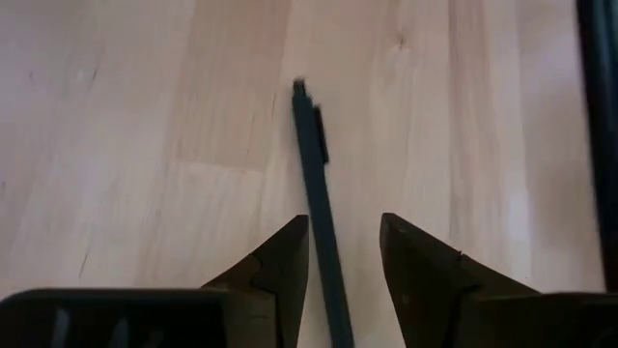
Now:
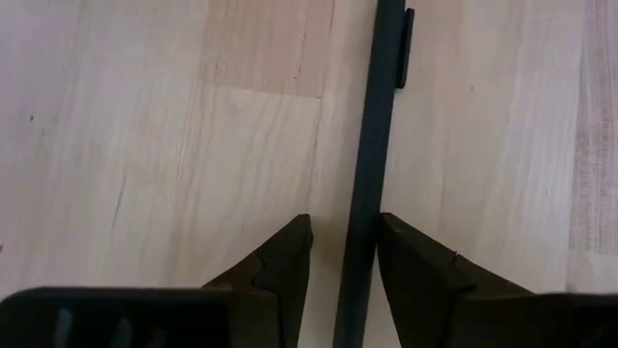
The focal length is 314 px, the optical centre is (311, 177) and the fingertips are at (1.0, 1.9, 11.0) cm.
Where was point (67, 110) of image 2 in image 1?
[41, 181]
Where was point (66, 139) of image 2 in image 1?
[37, 206]
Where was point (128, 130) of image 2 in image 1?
[98, 198]
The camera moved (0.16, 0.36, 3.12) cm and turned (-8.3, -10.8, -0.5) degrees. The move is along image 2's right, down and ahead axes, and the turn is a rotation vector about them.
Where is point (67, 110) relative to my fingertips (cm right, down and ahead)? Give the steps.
In image 1: (41, 181)
Lens distortion: small
Corrected for the turn = (41, 181) rotated by (8.3, 10.8, 0.5) degrees = (129, 136)
Disparity in x = 129 − 67 = 62 px
Pixels from centre = 129 − 311 = -182 px
Depth = (focal length × move right − pixels from centre × move ahead) / disparity = (314 × 0.16 − (-182) × 3.12) / 62 = (50.24 − (-567.84)) / 62 = 618.08 / 62 = 10.0 cm
Right of the camera ≈ -7.9 cm
Down from the camera ≈ -2.2 cm
From the fingertips = (right, down, depth) − fingertips = (-7.9, -2.2, 10.0) − (1.0, 1.9, 11.0) = (-8.9, -4.1, -1.0) cm
Between the fingers? no
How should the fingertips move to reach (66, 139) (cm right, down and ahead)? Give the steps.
In image 1: (37, 206)
Lens distortion: small
Corrected for the turn = (37, 206) rotated by (8.3, 10.8, 0.5) degrees = (128, 158)
Disparity in x = 128 − 66 = 62 px
Pixels from centre = 128 − 311 = -183 px
Depth = (focal length × move right − pixels from centre × move ahead) / disparity = (314 × 0.16 − (-183) × 3.12) / 62 = (50.24 − (-570.96)) / 62 = 621.2 / 62 = 10.0 cm
Right of the camera = (x − centre x) × depth / focal length = (66 − 311) × 10.0 / 314 = -7.8 cm
Down from the camera = (y − centre y) × depth / focal length = (139 − 177) × 10.0 / 314 = -1.2 cm
From the fingertips = (right, down, depth) − fingertips = (-7.8, -1.2, 10.0) − (1.0, 1.9, 11.0) = (-8.8, -3.1, -1.0) cm
Between the fingers? no
